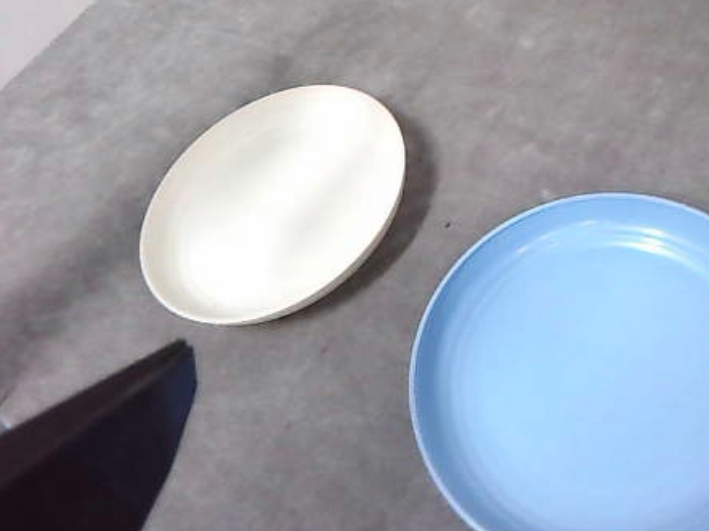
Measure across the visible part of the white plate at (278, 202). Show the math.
Real span ≈ 19.4 cm
Opposite edges: (156, 295), (392, 117)
Span in pixels = √((392 − 156)² + (295 − 117)²) = 296 px
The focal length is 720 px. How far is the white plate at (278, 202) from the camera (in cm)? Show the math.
Distance = focal length × real span ÷ span in pixels = 720 × 19.4 ÷ 296 = 47.2 cm
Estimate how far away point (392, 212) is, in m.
0.46
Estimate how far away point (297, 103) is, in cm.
55.4
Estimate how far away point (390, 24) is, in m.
0.61
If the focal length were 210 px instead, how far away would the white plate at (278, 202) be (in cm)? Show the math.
Distance = focal length × real span ÷ span in pixels = 210 × 19.4 ÷ 296 = 13.8 cm
